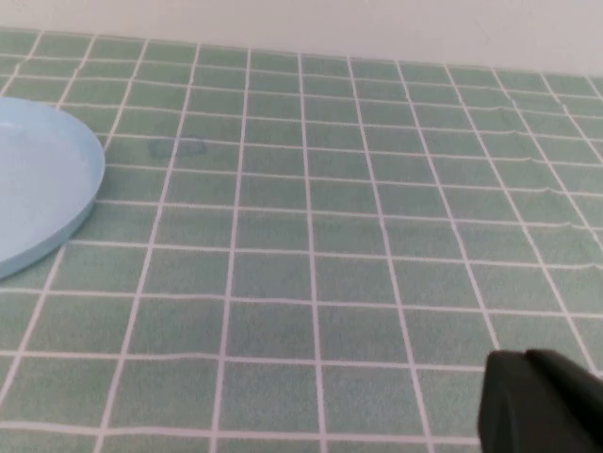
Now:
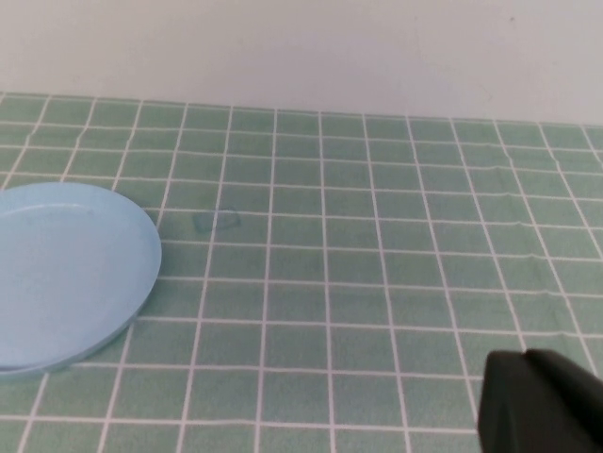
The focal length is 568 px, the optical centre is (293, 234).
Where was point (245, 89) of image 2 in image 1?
[215, 22]
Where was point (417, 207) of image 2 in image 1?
[413, 142]
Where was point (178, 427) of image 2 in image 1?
[115, 362]
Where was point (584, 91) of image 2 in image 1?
[589, 33]
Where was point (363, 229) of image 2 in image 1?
[351, 161]
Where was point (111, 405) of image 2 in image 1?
[27, 336]
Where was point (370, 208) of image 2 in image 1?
[359, 141]
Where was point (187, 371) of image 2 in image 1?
[131, 299]
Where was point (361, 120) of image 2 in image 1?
[346, 62]
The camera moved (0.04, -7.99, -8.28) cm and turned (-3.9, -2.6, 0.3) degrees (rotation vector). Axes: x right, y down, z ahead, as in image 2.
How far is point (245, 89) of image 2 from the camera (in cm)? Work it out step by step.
Same point in image 1: (215, 22)
Lens distortion: small
Without the rotation = (215, 22) rotated by (3.9, 2.6, -0.3) degrees = (238, -22)
Disparity in y = -22 - 89 = -111 px
Pixels from centre = -22 - 234 = -256 px
Depth = (focal length * move down - pixels from centre * move ahead) / disparity = (568 * (-7.99) - (-256) * (-8.28)) / (-111) = (-4538.32 - 2119.68) / (-111) = -6658 / (-111) = 60.0 cm
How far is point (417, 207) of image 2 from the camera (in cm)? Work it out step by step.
Same point in image 1: (413, 142)
Lens distortion: small
Without the rotation = (413, 142) rotated by (3.9, 2.6, -0.3) degrees = (441, 100)
Disparity in y = 100 - 207 = -107 px
Pixels from centre = 100 - 234 = -134 px
Depth = (focal length * move down - pixels from centre * move ahead) / disparity = (568 * (-7.99) - (-134) * (-8.28)) / (-107) = (-4538.32 - 1109.52) / (-107) = -5647.84 / (-107) = 52.8 cm
